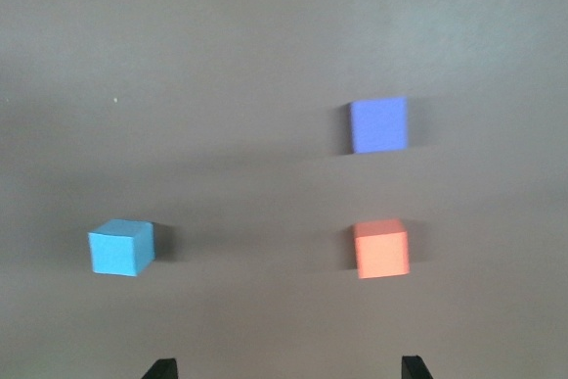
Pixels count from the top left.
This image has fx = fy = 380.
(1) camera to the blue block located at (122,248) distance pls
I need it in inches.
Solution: Approximately 19.9in.
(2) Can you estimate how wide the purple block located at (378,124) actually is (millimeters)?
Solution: Approximately 66mm.
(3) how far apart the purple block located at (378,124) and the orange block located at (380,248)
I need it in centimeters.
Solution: Approximately 15.7cm.
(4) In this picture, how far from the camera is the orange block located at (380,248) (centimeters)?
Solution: Approximately 49.6cm.
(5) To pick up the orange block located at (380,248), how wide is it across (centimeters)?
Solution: Approximately 6.9cm.
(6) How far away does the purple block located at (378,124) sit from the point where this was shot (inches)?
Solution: Approximately 17.5in.
